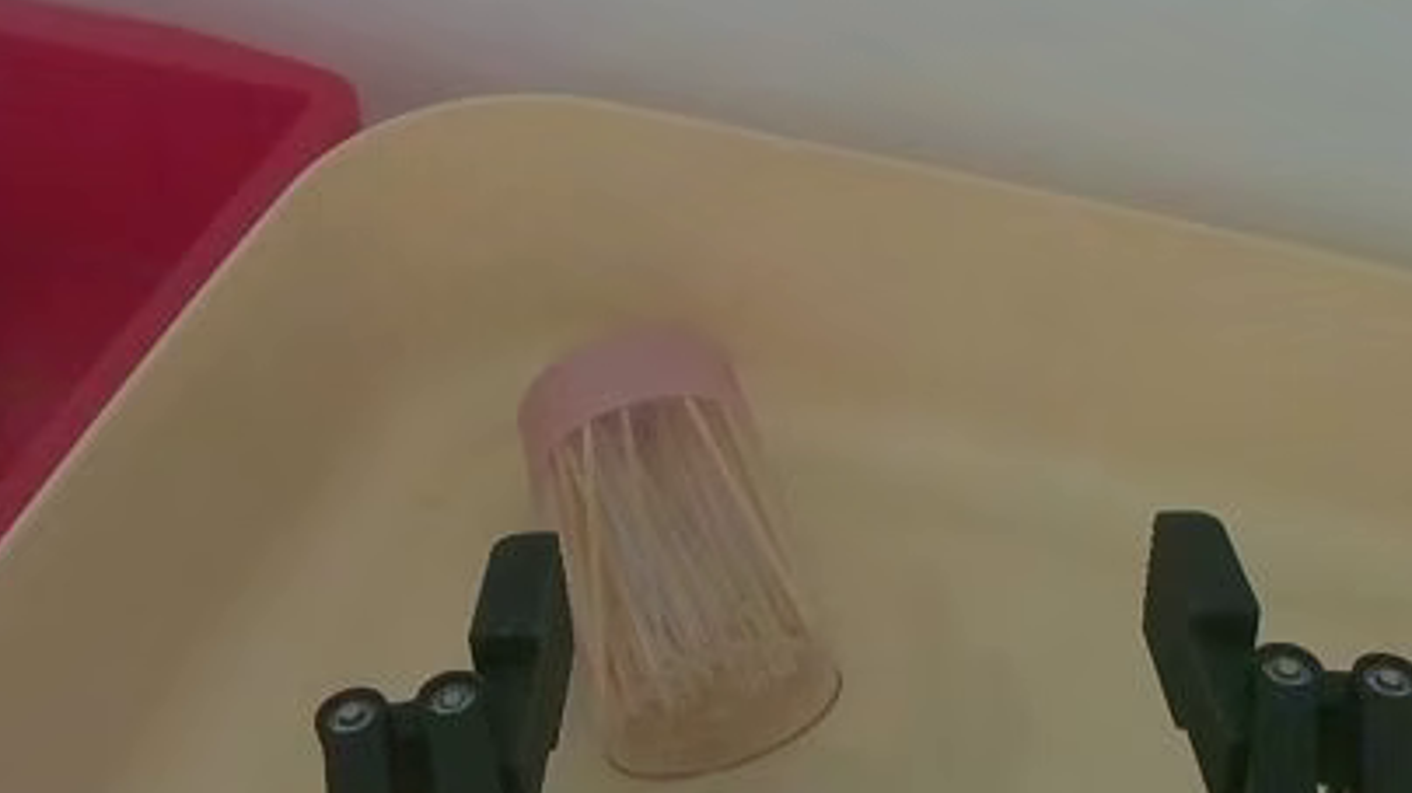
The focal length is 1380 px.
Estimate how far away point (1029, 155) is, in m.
0.336
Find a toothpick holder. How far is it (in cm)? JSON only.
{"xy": [679, 606], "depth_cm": 25.8}
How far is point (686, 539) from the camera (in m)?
0.267
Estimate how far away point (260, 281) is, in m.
0.263
